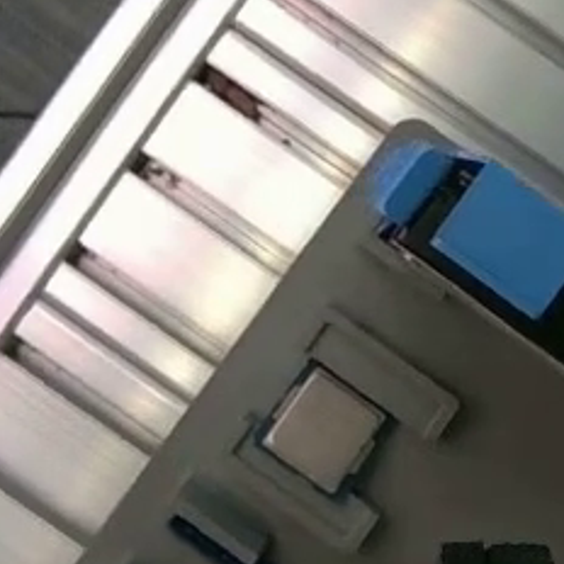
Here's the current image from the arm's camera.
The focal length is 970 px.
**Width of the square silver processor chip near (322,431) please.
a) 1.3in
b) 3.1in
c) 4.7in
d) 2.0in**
a)

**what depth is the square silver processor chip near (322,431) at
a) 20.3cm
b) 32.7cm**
b)

